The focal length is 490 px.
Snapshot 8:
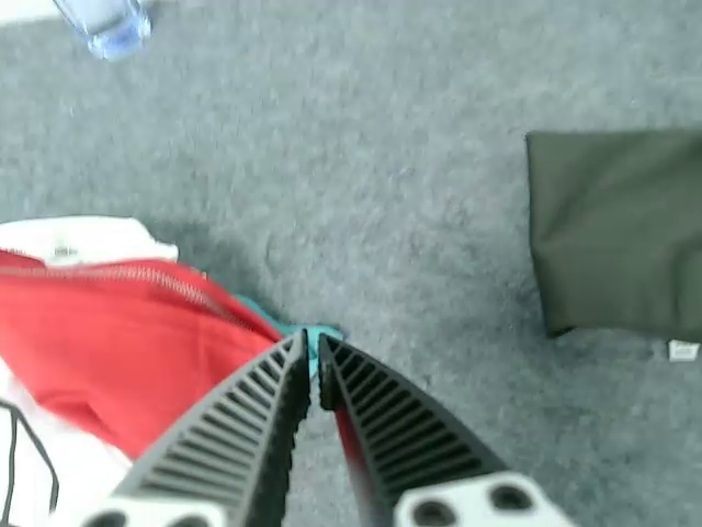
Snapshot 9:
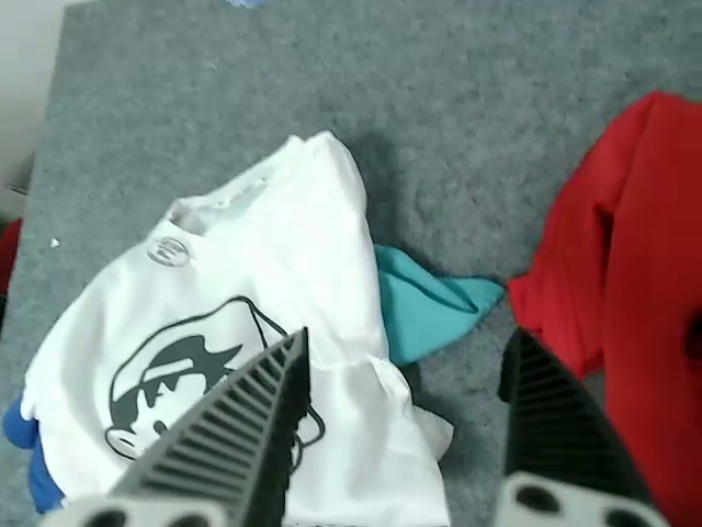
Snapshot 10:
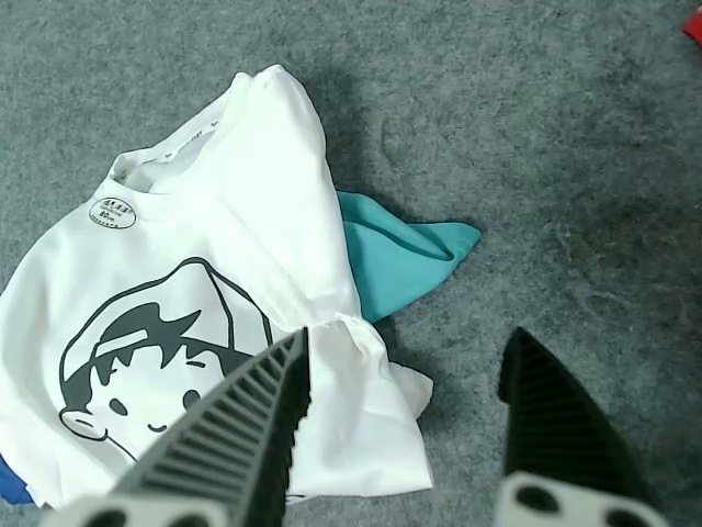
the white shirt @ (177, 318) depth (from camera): 10.5 inches
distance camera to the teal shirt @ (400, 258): 10.9 inches
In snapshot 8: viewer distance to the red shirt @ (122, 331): 10.1 inches
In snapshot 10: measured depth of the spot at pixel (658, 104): 10.4 inches
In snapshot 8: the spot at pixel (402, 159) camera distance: 14.7 inches
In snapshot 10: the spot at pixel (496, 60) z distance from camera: 11.7 inches
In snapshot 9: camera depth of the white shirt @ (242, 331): 11.7 inches
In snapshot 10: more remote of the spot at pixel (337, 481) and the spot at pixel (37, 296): The spot at pixel (37, 296)
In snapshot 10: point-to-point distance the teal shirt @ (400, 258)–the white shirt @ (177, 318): 5.0 inches
